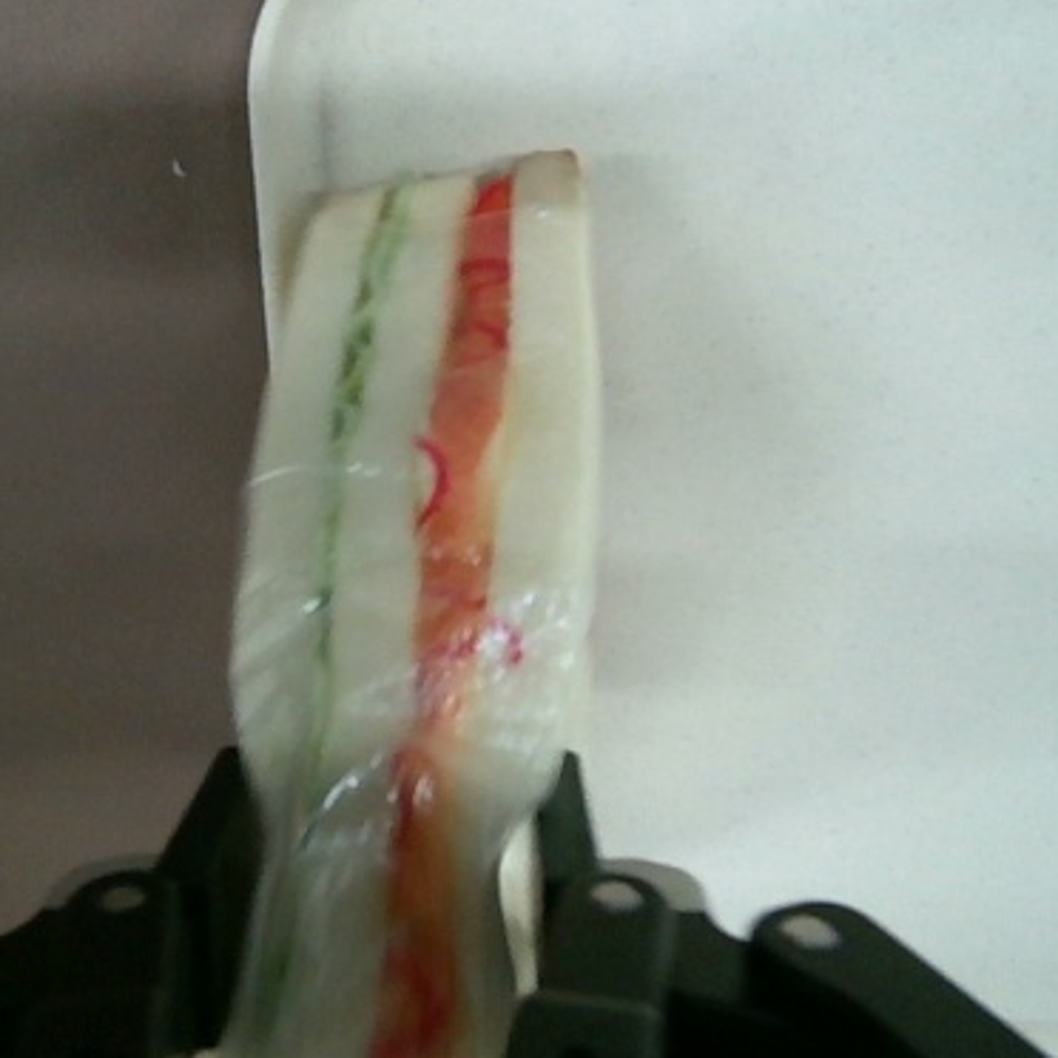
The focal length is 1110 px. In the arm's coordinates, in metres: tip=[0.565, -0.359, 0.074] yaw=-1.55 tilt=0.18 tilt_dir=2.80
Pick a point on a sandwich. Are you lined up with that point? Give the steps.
Sandwich: at (422, 521)
Spot straight below the gripper: (403, 802)
Offset right in the image ≈ 0.005 m
Offset up in the image ≈ 0.048 m
Image right, in the arm's axes = (cos(yaw), sin(yaw)) = (cos(-1.55), sin(-1.55)) = (0.021, -1.000)
Image up, in the arm's axes = (-sin(yaw), cos(yaw)) = (1.000, 0.021)
Move = offset right × image right + offset up × image up = 0.005 × (0.021, -1.000) + 0.048 × (1.000, 0.021) = (0.048, -0.004) m
Target = tip + move = (0.565, -0.359) + (0.048, -0.004) = (0.613, -0.363) m
Distance to move = √(0.048² + (-0.004)²) = 0.048 m
Lined up (within 0.02 m)? 0.048 ≥ 0.02, so no
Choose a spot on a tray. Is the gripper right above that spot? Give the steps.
Tray: at (991, 322)
Spot straight below the gripper: (403, 802)
Offset right in the image ≈ 0.103 m
Offset up in the image ≈ 0.057 m
Image right, in the arm's axes = (cos(yaw), sin(yaw)) = (cos(-1.55), sin(-1.55)) = (0.021, -1.000)
Image up, in the arm's axes = (-sin(yaw), cos(yaw)) = (1.000, 0.021)
Move = offset right × image right + offset up × image up = 0.103 × (0.021, -1.000) + 0.057 × (1.000, 0.021) = (0.059, -0.102) m
Target = tip + move = (0.565, -0.359) + (0.059, -0.102) = (0.624, -0.461) m
Distance to move = √(0.059² + (-0.102)²) = 0.118 m
Lined up (within 0.02 m)? 0.118 ≥ 0.02, so no
